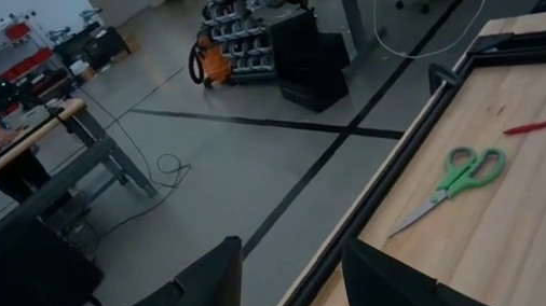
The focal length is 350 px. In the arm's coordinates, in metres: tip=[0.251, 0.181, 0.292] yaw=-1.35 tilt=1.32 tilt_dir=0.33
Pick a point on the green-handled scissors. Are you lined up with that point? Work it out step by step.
Green-handled scissors: pixel (465, 177)
Where the gripper would land if it went straight down: below the image
Gap right in the image: about 0.164 m
Gap up in the image: about 0.318 m
Image right, in the arm's axes = (cos(yaw), sin(yaw)) = (cos(-1.35), sin(-1.35)) = (0.219, -0.976)
Image up, in the arm's axes = (-sin(yaw), cos(yaw)) = (0.976, 0.219)
Move = gap right * image right + gap up * image up = 0.164 * (0.219, -0.976) + 0.318 * (0.976, 0.219) = (0.346, -0.090) m
Target = tip + move = (0.251, 0.181) + (0.346, -0.090) = (0.597, 0.091) m
Length of the move = sqrt(0.346^2 + (-0.090)^2) = 0.358 m
Lined up (within 0.02 m)? 0.358 >= 0.02, so no
